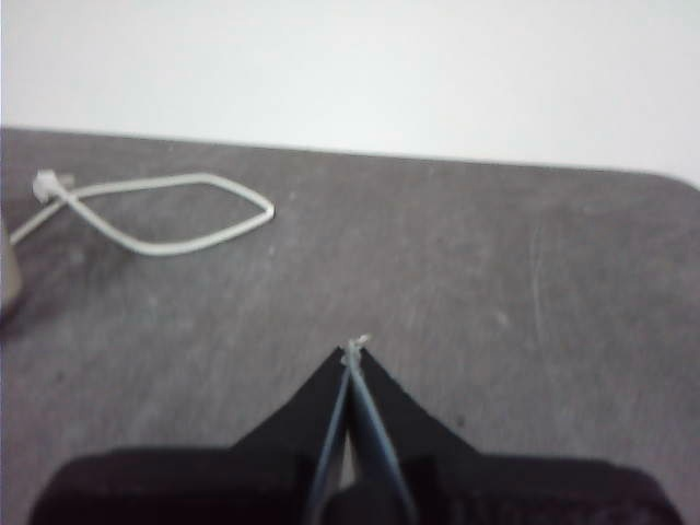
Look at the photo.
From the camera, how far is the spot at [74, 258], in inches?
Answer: 17.0 in
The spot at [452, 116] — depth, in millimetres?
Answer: 716 mm
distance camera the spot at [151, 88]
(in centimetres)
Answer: 72.4 cm
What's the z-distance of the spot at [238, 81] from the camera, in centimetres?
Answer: 71.2 cm
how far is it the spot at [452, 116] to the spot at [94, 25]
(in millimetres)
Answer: 516 mm
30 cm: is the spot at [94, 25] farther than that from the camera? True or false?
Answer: true
